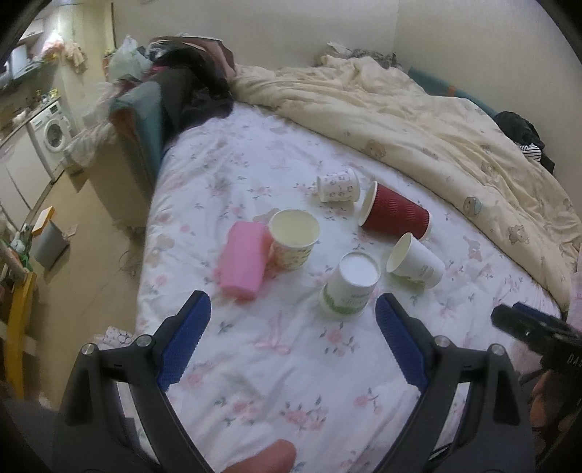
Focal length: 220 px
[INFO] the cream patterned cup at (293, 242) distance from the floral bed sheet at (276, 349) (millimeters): 140
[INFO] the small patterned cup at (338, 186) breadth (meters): 0.057
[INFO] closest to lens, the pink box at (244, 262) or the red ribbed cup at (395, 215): pink box
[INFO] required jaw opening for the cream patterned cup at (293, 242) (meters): 0.061
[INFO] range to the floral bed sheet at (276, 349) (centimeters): 25.3
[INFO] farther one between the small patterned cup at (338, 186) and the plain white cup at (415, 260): small patterned cup
